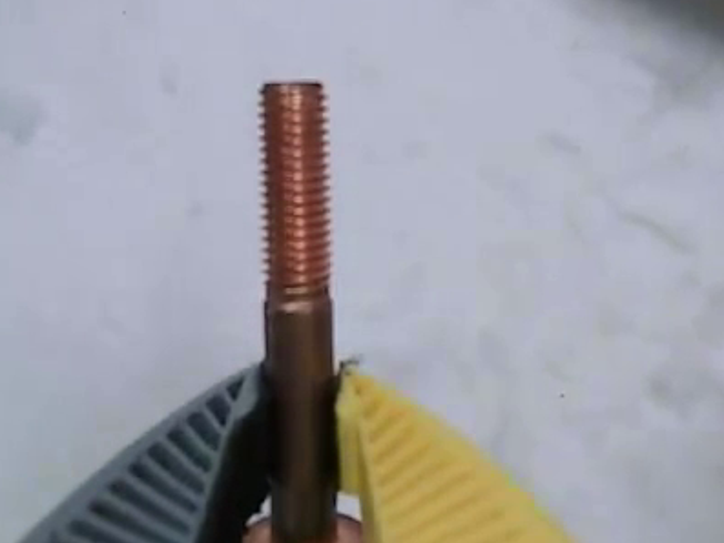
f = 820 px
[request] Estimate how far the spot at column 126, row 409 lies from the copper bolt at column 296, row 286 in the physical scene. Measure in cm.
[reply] 14.6 cm.
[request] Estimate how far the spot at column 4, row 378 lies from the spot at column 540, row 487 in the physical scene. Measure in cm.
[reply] 16.1 cm.
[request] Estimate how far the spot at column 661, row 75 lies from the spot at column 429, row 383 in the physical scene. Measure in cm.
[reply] 9.5 cm.
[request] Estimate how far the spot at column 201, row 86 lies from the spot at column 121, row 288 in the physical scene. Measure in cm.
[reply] 6.4 cm.
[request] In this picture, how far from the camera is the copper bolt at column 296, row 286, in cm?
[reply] 11.3 cm.
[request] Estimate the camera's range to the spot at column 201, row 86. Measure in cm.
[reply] 23.0 cm.
